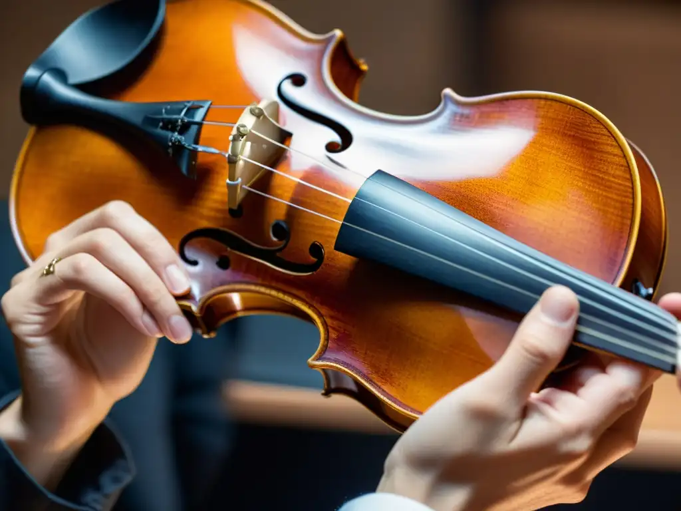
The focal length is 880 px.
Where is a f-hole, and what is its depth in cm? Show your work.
Location: (315, 115)
Edges: (282, 80), (346, 148)
Size in the image = sqrt((346 - 282)^2 + (148 - 80)^2) = 93 px
Actual size ≈ 4.5 cm
Distance = focal length * actual size / size in the image = 880 * 4.5 / 93 = 42.6 cm
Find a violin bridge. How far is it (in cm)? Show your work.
Location: (254, 148)
Edges: (229, 207), (273, 101)
Size in the image = sqrt((273 - 229)^2 + (207 - 101)^2) = 115 px
Actual size ≈ 5.3 cm
Distance = focal length * actual size / size in the image = 880 * 5.3 / 115 = 40.6 cm
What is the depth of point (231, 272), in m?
0.409
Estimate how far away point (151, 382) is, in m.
0.601
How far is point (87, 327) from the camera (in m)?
0.453
